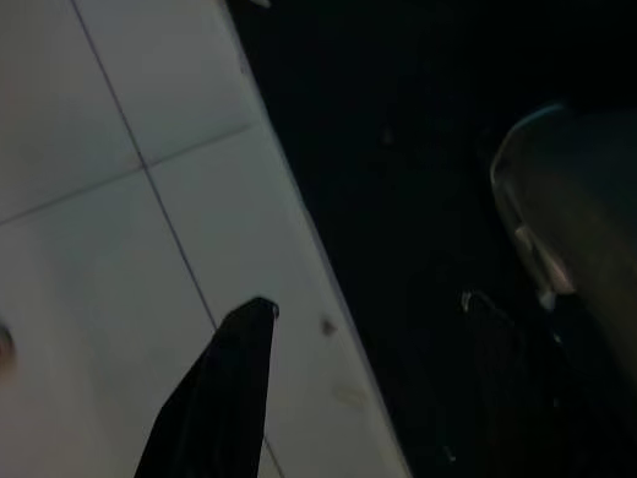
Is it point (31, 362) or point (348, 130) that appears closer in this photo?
point (348, 130)

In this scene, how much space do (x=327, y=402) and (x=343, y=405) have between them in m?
0.023

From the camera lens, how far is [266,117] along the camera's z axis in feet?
1.919

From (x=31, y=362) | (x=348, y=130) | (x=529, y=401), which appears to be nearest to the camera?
(x=529, y=401)

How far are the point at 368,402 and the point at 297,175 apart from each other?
344mm

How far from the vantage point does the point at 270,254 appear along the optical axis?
65.1 centimetres

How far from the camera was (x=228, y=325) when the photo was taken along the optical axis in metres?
0.094

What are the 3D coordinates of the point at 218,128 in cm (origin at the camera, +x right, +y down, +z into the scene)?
(-11.9, -13.3, 59.7)

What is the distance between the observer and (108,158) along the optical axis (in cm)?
65.9

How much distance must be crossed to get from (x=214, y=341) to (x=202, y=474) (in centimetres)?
2.5

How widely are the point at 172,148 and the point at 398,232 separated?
0.302 meters

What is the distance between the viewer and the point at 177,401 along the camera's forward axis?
0.253 feet

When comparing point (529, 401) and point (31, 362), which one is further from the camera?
point (31, 362)

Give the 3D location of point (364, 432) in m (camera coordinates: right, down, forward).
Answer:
(0.068, 0.286, 0.744)

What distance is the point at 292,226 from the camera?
24.79 inches

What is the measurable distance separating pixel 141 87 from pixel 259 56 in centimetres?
15.1

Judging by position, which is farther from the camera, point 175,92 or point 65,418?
point 65,418

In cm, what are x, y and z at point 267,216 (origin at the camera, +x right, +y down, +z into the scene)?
(-6.4, -2.9, 62.9)

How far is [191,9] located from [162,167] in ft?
0.647

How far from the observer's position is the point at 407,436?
74.5 centimetres

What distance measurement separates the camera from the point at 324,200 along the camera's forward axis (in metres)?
0.631

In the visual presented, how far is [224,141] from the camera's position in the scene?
1.974 feet

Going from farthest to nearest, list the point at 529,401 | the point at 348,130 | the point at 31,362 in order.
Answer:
the point at 31,362
the point at 348,130
the point at 529,401
